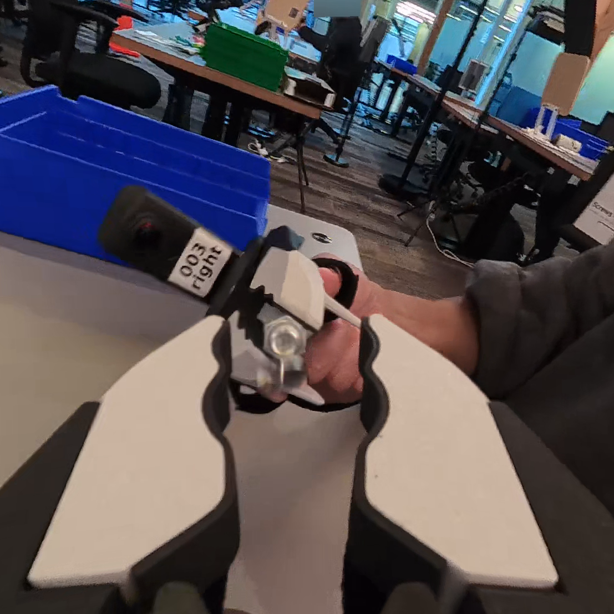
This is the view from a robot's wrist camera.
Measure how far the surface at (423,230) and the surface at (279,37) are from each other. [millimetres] 1635 millimetres.
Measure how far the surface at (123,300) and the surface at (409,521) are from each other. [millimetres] 423 millimetres.
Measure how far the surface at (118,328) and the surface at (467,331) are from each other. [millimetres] 335 millimetres.
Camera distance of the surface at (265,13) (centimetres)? 247.7 centimetres.
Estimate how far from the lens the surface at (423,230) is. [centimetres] 345.6 centimetres.
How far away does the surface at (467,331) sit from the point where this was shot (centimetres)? 45.2 centimetres.
